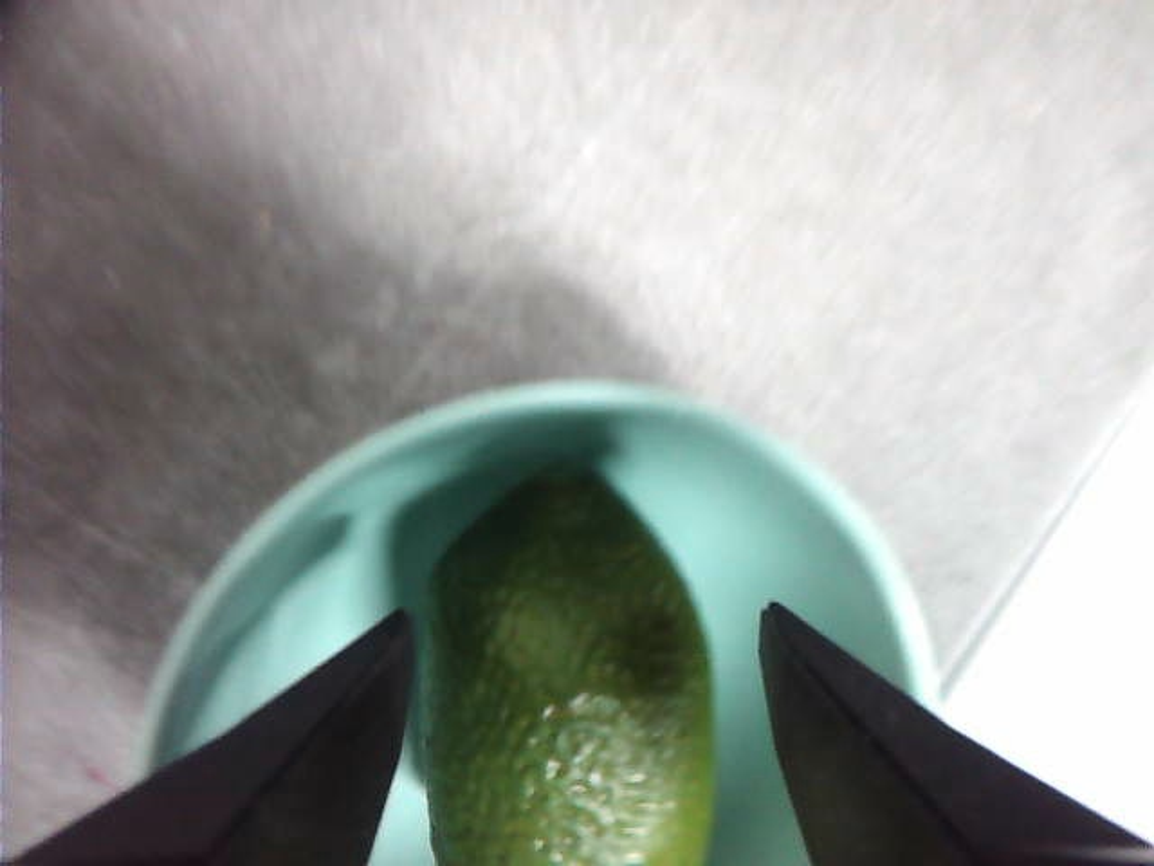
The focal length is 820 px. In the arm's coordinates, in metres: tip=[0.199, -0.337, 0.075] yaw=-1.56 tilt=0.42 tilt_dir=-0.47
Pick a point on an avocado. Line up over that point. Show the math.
Avocado: pixel (565, 693)
Where the gripper would land: (596, 630)
Error right in the picture: about -0.005 m
Error up in the picture: about -0.008 m
Picture right, in the arm's axes = (cos(yaw), sin(yaw)) = (cos(-1.56), sin(-1.56)) = (0.011, -1.000)
Picture up, in the arm's axes = (-sin(yaw), cos(yaw)) = (1.000, 0.011)
Move = error right * picture right + error up * picture up = -0.005 * (0.011, -1.000) + (-0.008) * (1.000, 0.011) = (-0.008, 0.005) m
New position = tip + move = (0.199, -0.337) + (-0.008, 0.005) = (0.191, -0.332) m
Distance to move = sqrt((-0.008)^2 + 0.005^2) = 0.009 m
Lined up to begin with (within 0.02 m)? 0.009 < 0.02, so yes
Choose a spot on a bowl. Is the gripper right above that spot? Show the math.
Bowl: pixel (794, 543)
Where the gripper would land: (596, 630)
Error right in the picture: about 0.048 m
Error up in the picture: about 0.007 m
Picture right, in the arm's axes = (cos(yaw), sin(yaw)) = (cos(-1.56), sin(-1.56)) = (0.011, -1.000)
Picture up, in the arm's axes = (-sin(yaw), cos(yaw)) = (1.000, 0.011)
Move = error right * picture right + error up * picture up = 0.048 * (0.011, -1.000) + 0.007 * (1.000, 0.011) = (0.008, -0.048) m
New position = tip + move = (0.199, -0.337) + (0.008, -0.048) = (0.207, -0.385) m
Distance to move = sqrt(0.008^2 + (-0.048)^2) = 0.049 m
Lined up (within 0.02 m)? 0.049 >= 0.02, so no
